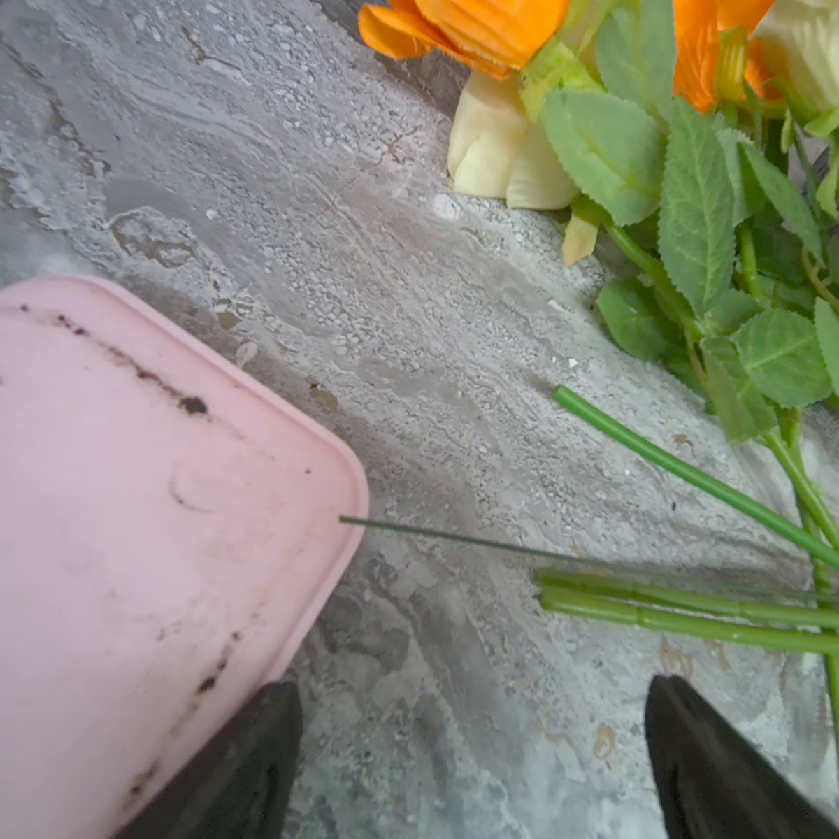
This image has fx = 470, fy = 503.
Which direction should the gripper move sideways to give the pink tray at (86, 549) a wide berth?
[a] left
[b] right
[b]
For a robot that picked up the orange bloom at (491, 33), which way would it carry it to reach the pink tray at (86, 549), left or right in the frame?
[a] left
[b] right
[a]
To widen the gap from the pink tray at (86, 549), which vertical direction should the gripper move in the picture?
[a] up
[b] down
[b]
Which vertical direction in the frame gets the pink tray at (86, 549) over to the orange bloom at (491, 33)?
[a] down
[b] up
[b]
